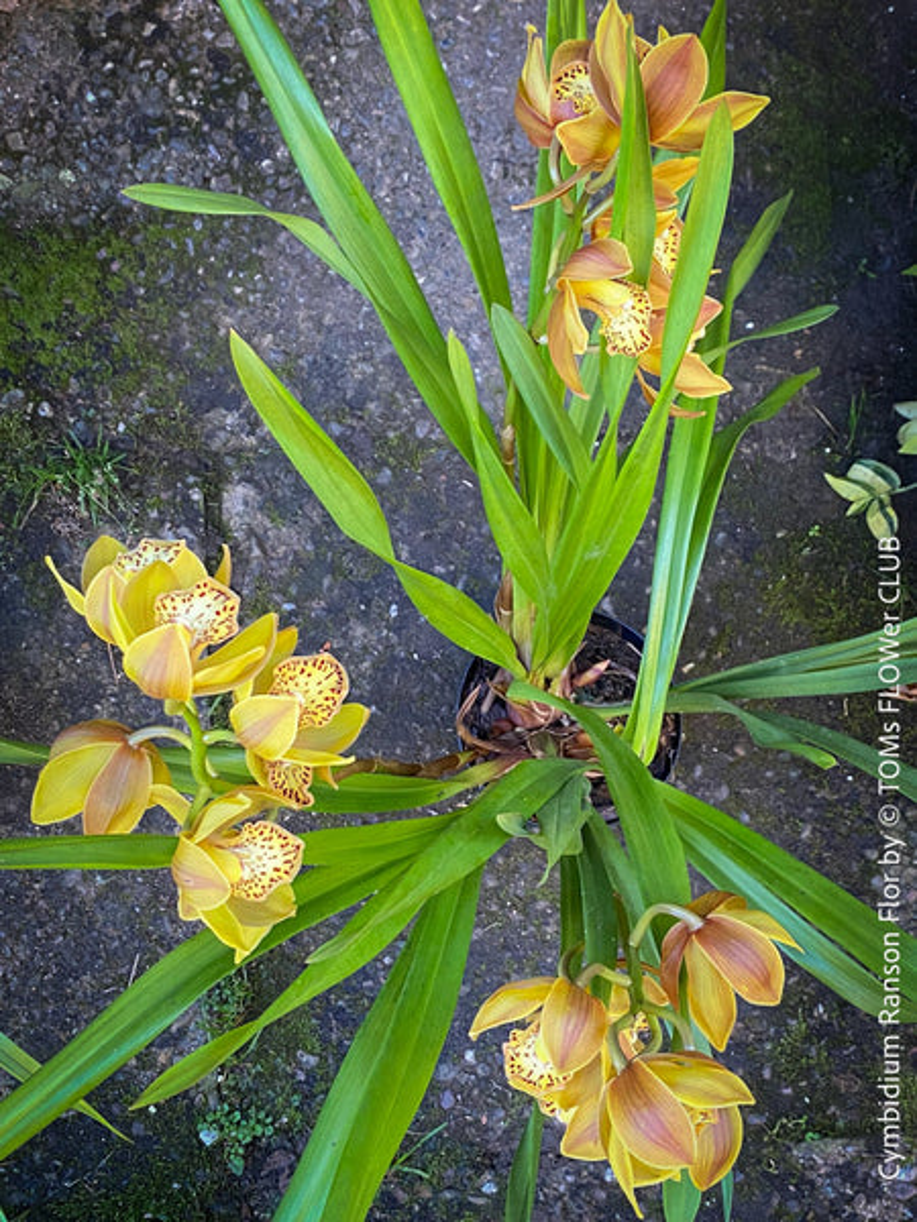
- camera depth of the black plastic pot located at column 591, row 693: 1.162 m
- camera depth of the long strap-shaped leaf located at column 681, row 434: 0.886 m
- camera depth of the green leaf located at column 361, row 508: 0.731 m
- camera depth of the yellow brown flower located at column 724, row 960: 0.668 m
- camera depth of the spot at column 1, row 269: 1.264 m
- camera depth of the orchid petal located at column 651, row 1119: 0.650 m
